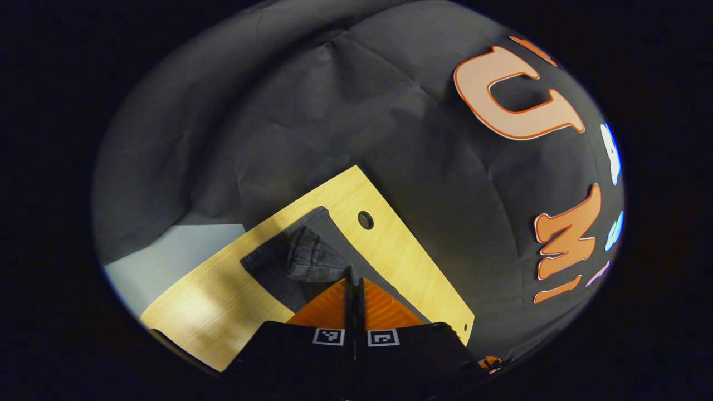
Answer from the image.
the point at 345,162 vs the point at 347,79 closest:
the point at 347,79
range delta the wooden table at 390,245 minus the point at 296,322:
425 millimetres
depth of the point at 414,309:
427 millimetres
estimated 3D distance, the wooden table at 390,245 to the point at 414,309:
246 millimetres
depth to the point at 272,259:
259 millimetres
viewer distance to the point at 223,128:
383 millimetres
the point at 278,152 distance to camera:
556 millimetres
